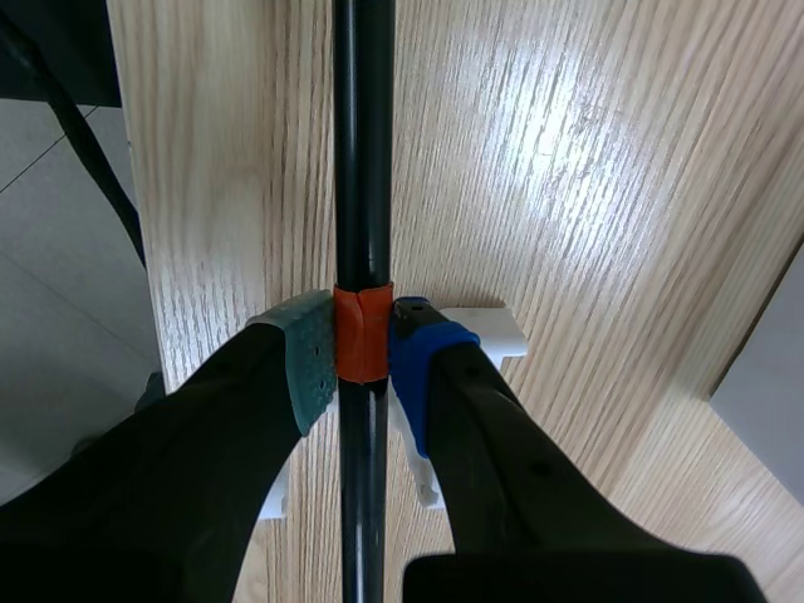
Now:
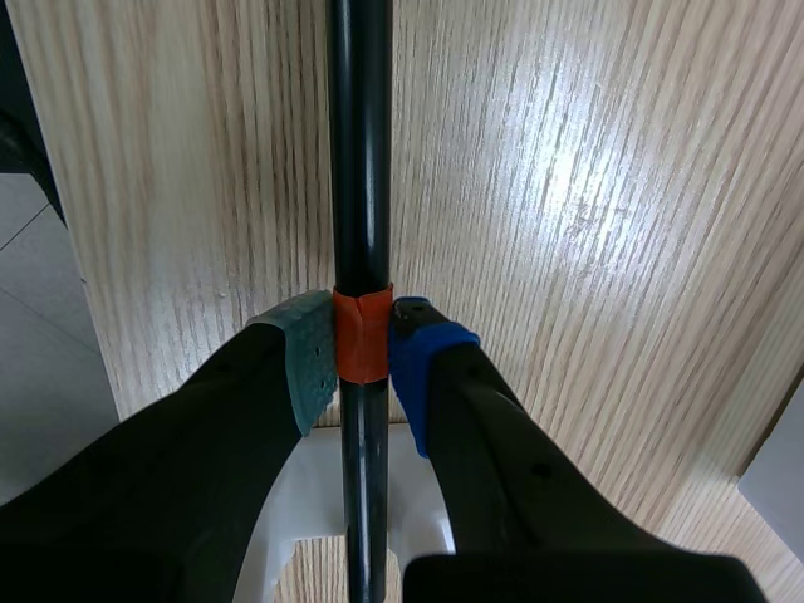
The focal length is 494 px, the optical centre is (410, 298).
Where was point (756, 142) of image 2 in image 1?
[743, 56]
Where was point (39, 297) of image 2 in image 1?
[27, 253]
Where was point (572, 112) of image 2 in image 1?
[582, 13]
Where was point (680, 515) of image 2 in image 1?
[657, 430]
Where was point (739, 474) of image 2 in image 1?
[711, 392]
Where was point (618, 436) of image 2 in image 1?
[606, 345]
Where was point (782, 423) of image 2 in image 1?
[752, 339]
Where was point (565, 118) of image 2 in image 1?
[576, 19]
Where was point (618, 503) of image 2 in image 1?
[602, 415]
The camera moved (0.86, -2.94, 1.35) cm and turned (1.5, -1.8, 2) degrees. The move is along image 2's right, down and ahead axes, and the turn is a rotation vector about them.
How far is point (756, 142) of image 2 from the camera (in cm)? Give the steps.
Same point in image 1: (743, 56)
Lens distortion: small
Without the rotation = (743, 56) rotated by (-1.5, 1.8, -2) degrees = (753, 55)
Disparity in y = 55 - 142 = -87 px
Pixels from centre = 55 - 298 = -243 px
Depth = (focal length × move down - pixels from centre × move ahead) / disparity = (494 × (-2.94) - (-243) × 1.35) / (-87) = (-1452.36 - (-328.05)) / (-87) = -1124.31 / (-87) = 12.9 cm
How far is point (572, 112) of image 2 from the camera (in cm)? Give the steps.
Same point in image 1: (582, 13)
Lens distortion: small
Without the rotation = (582, 13) rotated by (-1.5, 1.8, -2) degrees = (587, 21)
Disparity in y = 21 - 112 = -91 px
Pixels from centre = 21 - 298 = -277 px
Depth = (focal length × move down - pixels from centre × move ahead) / disparity = (494 × (-2.94) - (-277) × 1.35) / (-91) = (-1452.36 - (-373.95)) / (-91) = -1078.41 / (-91) = 11.9 cm
